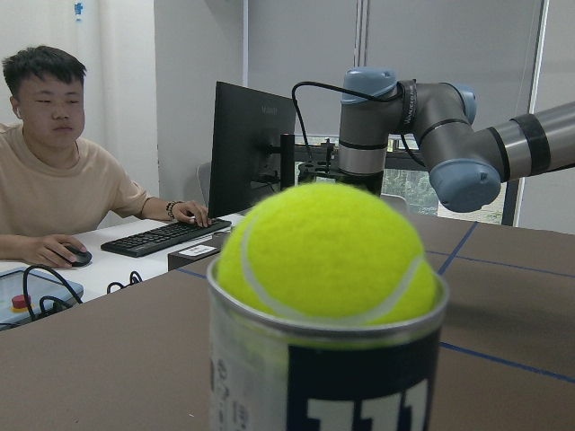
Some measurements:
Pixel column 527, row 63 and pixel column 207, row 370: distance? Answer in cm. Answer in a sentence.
The estimated distance from pixel column 207, row 370 to pixel column 527, row 63 is 218 cm.

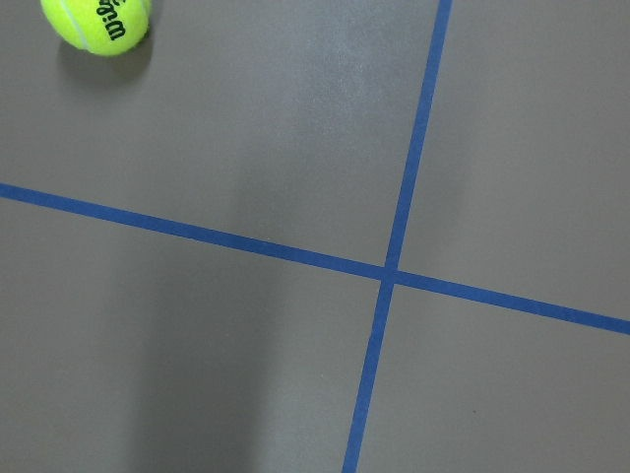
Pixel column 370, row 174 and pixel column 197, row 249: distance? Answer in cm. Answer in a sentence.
The estimated distance from pixel column 197, row 249 to pixel column 370, row 174 is 14 cm.

